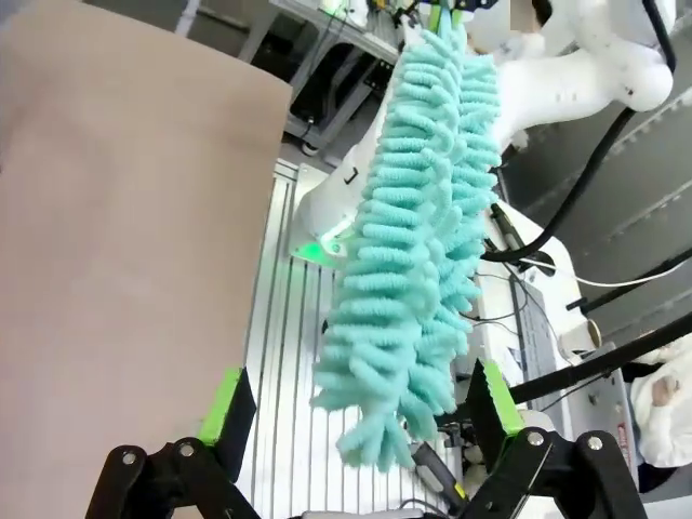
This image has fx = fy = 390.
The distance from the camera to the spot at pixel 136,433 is 325 mm.
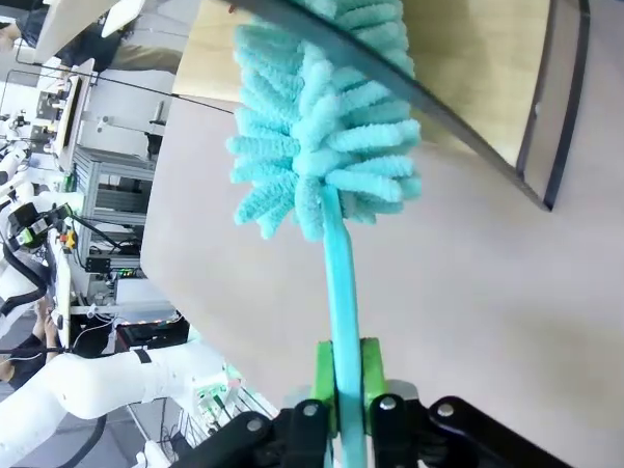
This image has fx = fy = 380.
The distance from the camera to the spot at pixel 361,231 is 399 mm.
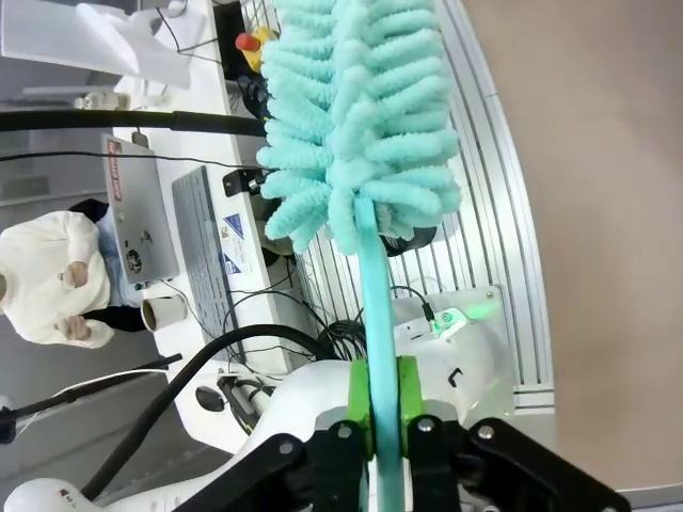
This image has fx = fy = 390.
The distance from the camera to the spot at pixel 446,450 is 86 mm.
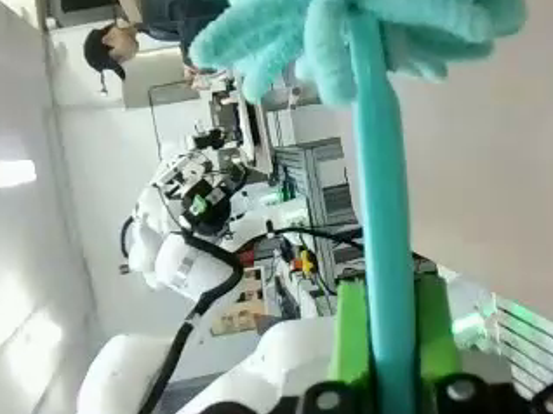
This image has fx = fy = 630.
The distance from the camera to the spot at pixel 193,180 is 1146 mm.
